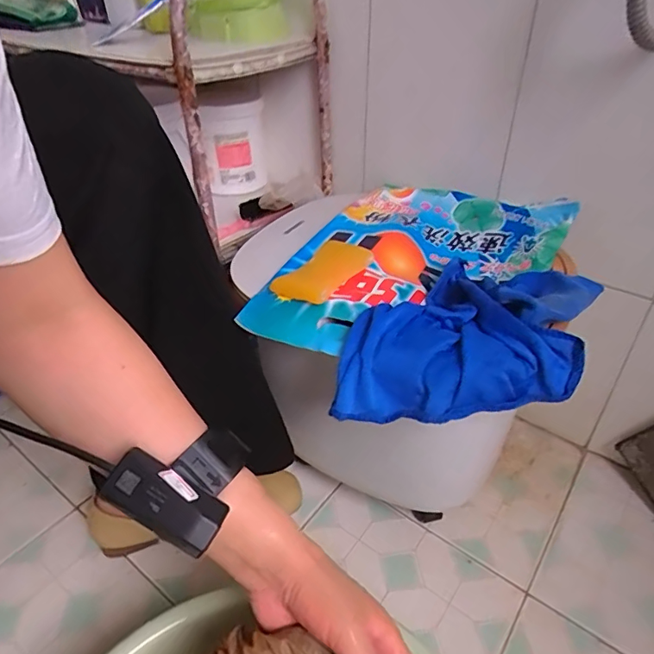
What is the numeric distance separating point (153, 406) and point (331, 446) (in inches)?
10.56

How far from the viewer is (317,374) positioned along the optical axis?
49.7 centimetres

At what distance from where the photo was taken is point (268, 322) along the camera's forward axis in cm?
44.3

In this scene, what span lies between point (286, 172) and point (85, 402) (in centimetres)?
55.4

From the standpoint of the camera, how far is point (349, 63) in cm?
66.7

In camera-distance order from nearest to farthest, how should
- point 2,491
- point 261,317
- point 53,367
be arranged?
point 53,367 < point 261,317 < point 2,491

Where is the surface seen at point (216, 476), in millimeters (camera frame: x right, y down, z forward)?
(-73, 98, 323)

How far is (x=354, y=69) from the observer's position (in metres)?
0.66

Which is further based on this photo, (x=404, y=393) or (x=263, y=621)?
(x=404, y=393)

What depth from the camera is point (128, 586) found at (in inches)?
22.25

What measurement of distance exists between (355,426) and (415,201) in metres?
0.30

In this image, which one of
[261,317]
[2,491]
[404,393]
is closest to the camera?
[404,393]

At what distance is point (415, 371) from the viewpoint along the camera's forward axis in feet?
1.32

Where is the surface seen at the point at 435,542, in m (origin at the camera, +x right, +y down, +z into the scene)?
(0.132, 0.263, 0.601)

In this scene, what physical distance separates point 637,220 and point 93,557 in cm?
111.1

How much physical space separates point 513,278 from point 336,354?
0.23 m

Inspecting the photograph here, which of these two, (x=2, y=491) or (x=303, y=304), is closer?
(x=303, y=304)

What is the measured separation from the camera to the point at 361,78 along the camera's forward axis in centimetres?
65.5

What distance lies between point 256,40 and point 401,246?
0.33 meters

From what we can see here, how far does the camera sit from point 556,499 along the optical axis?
652 millimetres

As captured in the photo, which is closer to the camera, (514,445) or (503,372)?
(503,372)

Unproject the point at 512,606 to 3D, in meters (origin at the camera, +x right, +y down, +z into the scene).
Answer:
(0.205, 0.311, 0.546)

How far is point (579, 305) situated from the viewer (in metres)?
0.44
